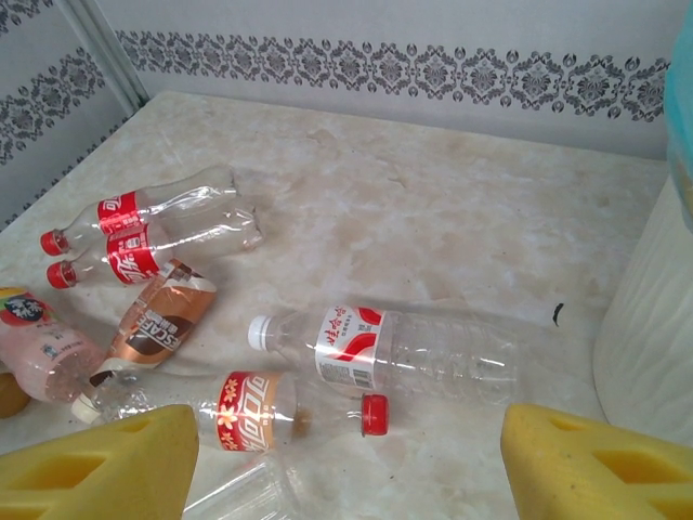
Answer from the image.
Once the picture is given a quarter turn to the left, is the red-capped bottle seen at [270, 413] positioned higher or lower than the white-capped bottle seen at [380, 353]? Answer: Lower
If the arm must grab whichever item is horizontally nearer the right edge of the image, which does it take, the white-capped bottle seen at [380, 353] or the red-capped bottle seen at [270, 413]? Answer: The white-capped bottle
